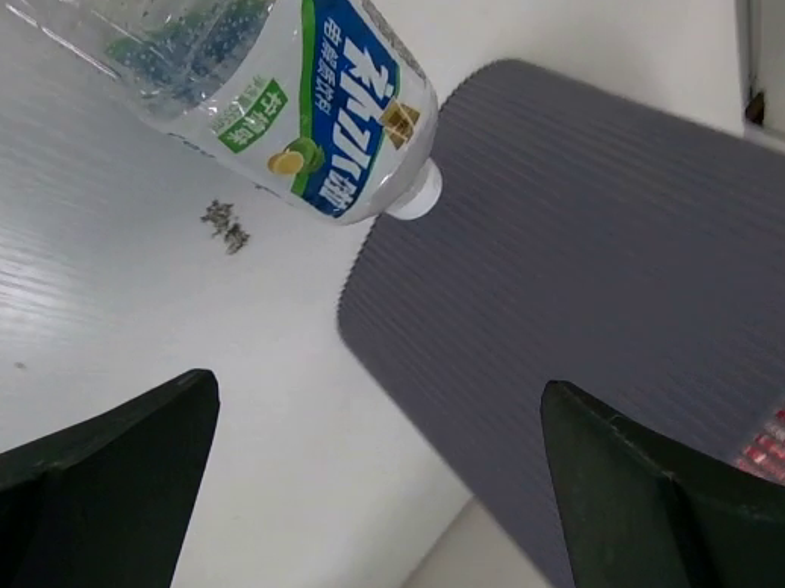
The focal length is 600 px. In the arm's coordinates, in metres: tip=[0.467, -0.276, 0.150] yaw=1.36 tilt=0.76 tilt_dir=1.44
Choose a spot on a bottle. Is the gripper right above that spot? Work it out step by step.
Bottle: pixel (253, 55)
Going straight down, the gripper lands at: (141, 172)
Error right in the image: about 0.017 m
Error up in the image: about 0.058 m
Image right, in the arm's axes = (cos(yaw), sin(yaw)) = (cos(1.36), sin(1.36)) = (0.209, 0.978)
Image up, in the arm's axes = (-sin(yaw), cos(yaw)) = (-0.978, 0.209)
Move = error right * image right + error up * image up = 0.017 * (0.209, 0.978) + 0.058 * (-0.978, 0.209) = (-0.053, 0.029) m
Goal = tip + move = (0.467, -0.276) + (-0.053, 0.029) = (0.414, -0.247) m
Length of the move = sqrt((-0.053)^2 + 0.029^2) = 0.060 m
Lined up (within 0.02 m)? 0.060 >= 0.02, so no
